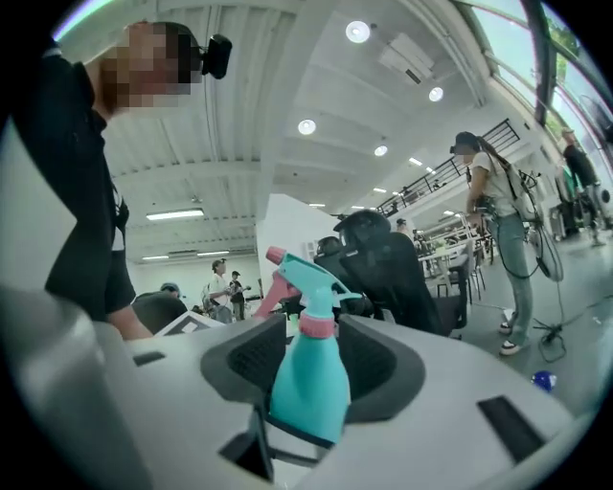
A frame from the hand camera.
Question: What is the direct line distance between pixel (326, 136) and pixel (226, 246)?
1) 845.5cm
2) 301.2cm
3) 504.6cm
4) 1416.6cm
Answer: 3

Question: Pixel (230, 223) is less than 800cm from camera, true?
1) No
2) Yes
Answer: 2

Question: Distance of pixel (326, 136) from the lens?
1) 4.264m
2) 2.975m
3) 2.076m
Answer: 1

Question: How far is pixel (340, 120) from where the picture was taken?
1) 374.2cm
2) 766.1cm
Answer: 1

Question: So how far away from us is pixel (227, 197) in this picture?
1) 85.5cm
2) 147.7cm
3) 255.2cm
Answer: 3

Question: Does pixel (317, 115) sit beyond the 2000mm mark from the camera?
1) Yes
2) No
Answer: 1

